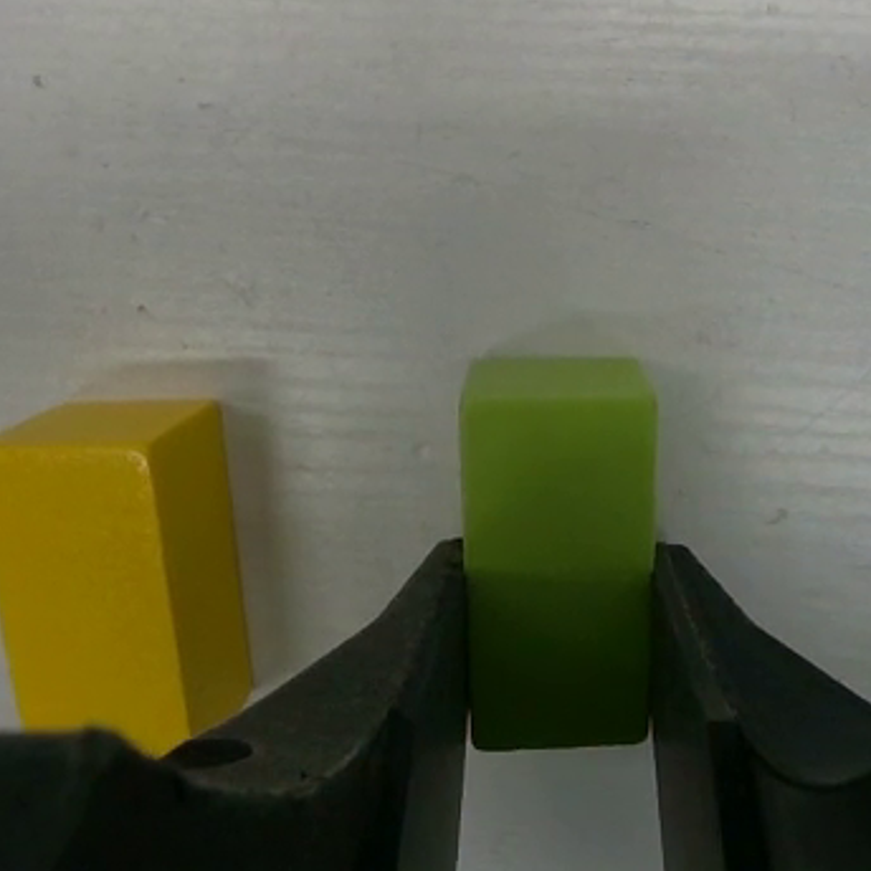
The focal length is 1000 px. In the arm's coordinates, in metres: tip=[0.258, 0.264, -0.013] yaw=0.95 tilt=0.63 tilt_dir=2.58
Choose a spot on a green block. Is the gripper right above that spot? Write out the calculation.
Green block: pixel (560, 434)
Where the gripper would land: (567, 550)
Error right in the picture ~ 0.001 m
Error up in the picture ~ 0.024 m
Picture right, in the arm's axes = (cos(yaw), sin(yaw)) = (cos(0.95), sin(0.95)) = (0.582, 0.813)
Picture up, in the arm's axes = (-sin(yaw), cos(yaw)) = (-0.813, 0.582)
Move = error right * picture right + error up * picture up = 0.001 * (0.582, 0.813) + 0.024 * (-0.813, 0.582) = (-0.019, 0.015) m
Target = tip + move = (0.258, 0.264) + (-0.019, 0.015) = (0.239, 0.279) m
Distance to move = sqrt((-0.019)**2 + 0.015**2) = 0.024 m
Lined up (within 0.02 m)? 0.024 >= 0.02, so no
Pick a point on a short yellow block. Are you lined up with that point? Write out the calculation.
Short yellow block: pixel (105, 497)
Where the gripper would land: (567, 550)
Error right in the picture ~ -0.058 m
Error up in the picture ~ 0.015 m
Picture right, in the arm's axes = (cos(yaw), sin(yaw)) = (cos(0.95), sin(0.95)) = (0.582, 0.813)
Picture up, in the arm's axes = (-sin(yaw), cos(yaw)) = (-0.813, 0.582)
Move = error right * picture right + error up * picture up = -0.058 * (0.582, 0.813) + 0.015 * (-0.813, 0.582) = (-0.046, -0.038) m
Target = tip + move = (0.258, 0.264) + (-0.046, -0.038) = (0.212, 0.226) m
Distance to move = sqrt((-0.046)**2 + (-0.038)**2) = 0.060 m
Lined up (within 0.02 m)? 0.060 >= 0.02, so no
